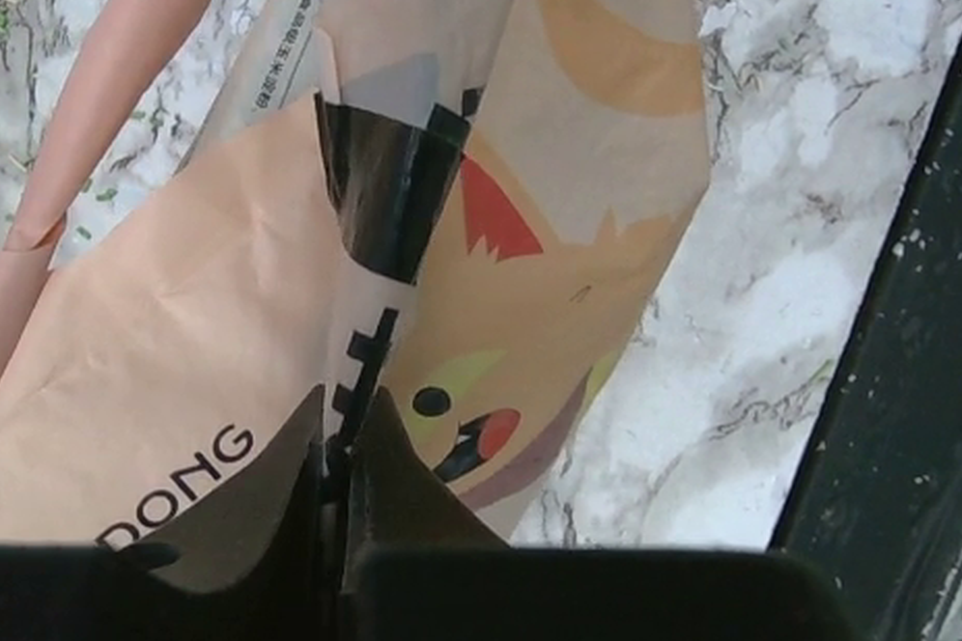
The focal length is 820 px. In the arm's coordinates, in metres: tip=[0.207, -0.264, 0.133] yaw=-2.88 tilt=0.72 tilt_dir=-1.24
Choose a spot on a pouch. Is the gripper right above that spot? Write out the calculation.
Pouch: at (233, 314)
Where the gripper would land: (383, 303)
Error right in the picture ≈ -0.021 m
Error up in the picture ≈ 0.016 m
Picture right, in the arm's axes = (cos(yaw), sin(yaw)) = (cos(-2.88), sin(-2.88)) = (-0.966, -0.259)
Picture up, in the arm's axes = (-sin(yaw), cos(yaw)) = (0.259, -0.966)
Move = error right × picture right + error up × picture up = -0.021 × (-0.966, -0.259) + 0.016 × (0.259, -0.966) = (0.024, -0.010) m
Target = tip + move = (0.207, -0.264) + (0.024, -0.010) = (0.231, -0.274) m
Distance to move = √(0.024² + (-0.010)²) = 0.026 m
Lined up (within 0.02 m)? 0.026 ≥ 0.02, so no
